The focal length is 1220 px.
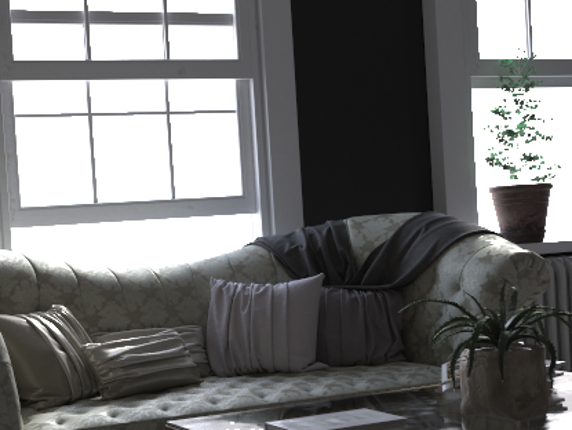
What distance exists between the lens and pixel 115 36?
623 cm

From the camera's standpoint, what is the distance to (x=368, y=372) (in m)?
5.33

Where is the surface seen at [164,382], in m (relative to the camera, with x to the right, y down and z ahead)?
(-0.51, 0.71, 5.12)

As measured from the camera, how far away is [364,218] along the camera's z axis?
6.10m

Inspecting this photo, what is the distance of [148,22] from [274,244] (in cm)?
134

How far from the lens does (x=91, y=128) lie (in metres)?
6.20

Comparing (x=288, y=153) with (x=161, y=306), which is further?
(x=288, y=153)

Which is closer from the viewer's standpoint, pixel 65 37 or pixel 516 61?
pixel 65 37

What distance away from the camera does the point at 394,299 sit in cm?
574

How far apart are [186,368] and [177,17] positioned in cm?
206

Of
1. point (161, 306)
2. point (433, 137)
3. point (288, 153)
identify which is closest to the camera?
point (161, 306)

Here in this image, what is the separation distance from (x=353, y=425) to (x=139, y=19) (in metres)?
3.66

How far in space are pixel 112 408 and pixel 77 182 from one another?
1758 mm

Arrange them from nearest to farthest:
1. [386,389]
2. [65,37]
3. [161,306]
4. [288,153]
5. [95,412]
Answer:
[95,412] < [386,389] < [161,306] < [65,37] < [288,153]

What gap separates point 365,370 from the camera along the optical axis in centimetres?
548

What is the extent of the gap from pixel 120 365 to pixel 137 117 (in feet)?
5.74

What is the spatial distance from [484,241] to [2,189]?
2.32m

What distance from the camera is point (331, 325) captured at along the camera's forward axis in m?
5.64

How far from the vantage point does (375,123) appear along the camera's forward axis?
7017 millimetres

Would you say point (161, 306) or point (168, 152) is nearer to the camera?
point (161, 306)

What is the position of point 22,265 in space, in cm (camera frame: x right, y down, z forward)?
(-117, 22, 537)

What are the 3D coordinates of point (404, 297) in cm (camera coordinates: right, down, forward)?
(56, 39, 583)

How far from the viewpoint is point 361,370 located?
547 centimetres
